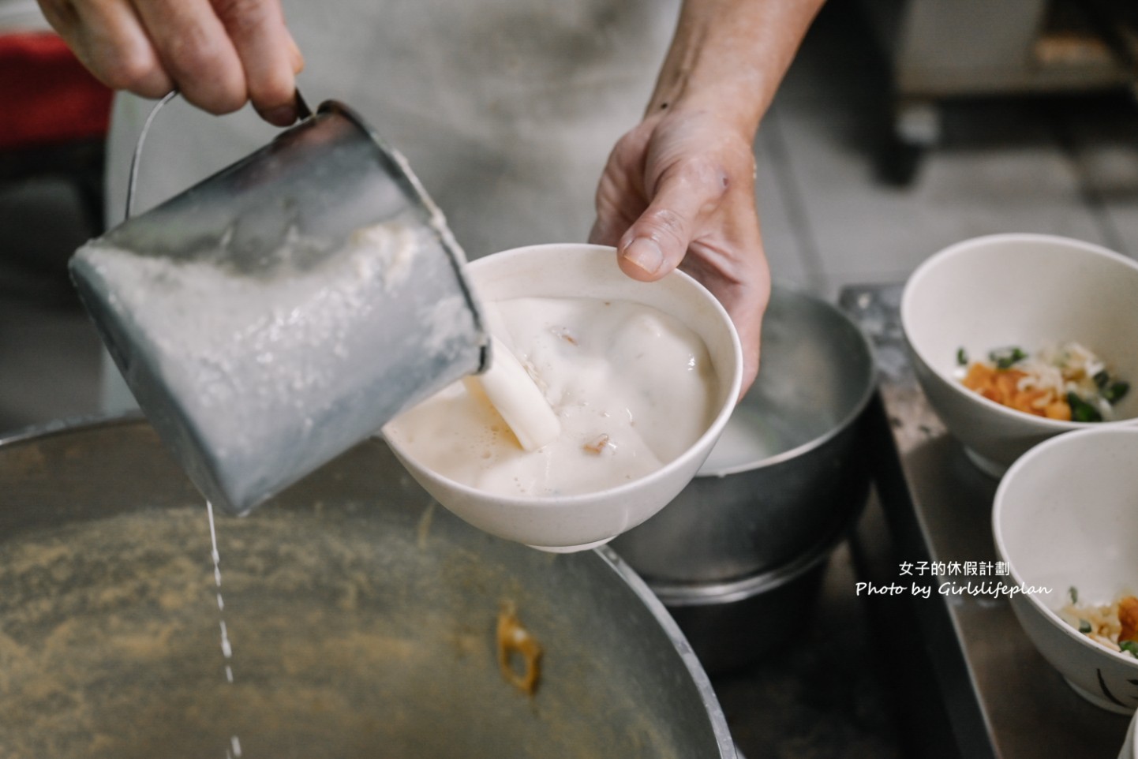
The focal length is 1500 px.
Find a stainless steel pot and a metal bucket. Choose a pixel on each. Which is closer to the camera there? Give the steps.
Stainless steel pot: at (780, 461), depth ≈ 79.4 cm
Metal bucket: at (282, 308), depth ≈ 55.2 cm
Depths: 55.2 < 79.4
Closer to the camera: metal bucket
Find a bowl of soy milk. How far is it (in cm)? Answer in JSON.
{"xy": [577, 401], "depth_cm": 67.1}
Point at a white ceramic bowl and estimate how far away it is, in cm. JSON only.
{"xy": [634, 494], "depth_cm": 60.5}
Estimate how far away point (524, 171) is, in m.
1.08
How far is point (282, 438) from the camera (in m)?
0.55
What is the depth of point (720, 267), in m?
0.79
